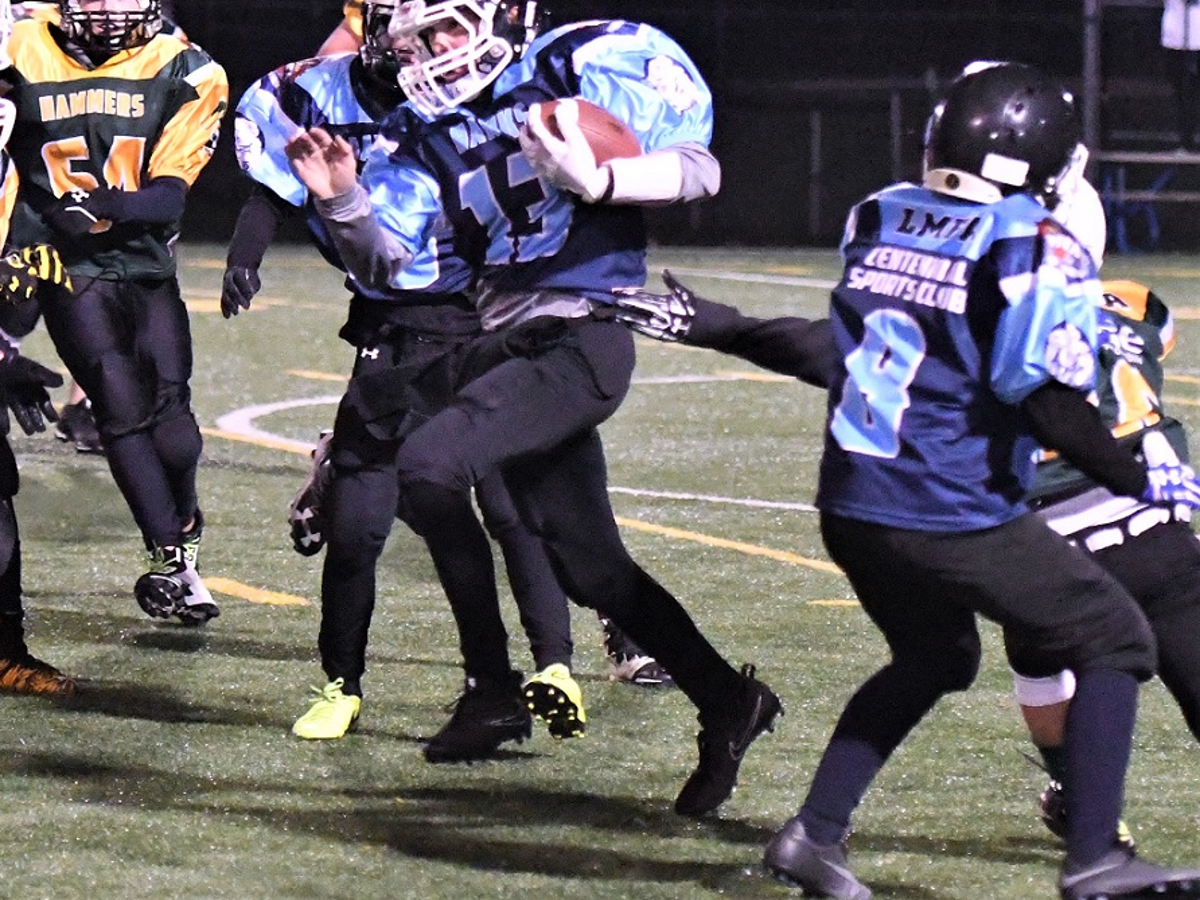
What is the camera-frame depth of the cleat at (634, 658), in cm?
1145.0
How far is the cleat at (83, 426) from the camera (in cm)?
1700.0
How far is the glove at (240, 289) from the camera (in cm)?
1075.0
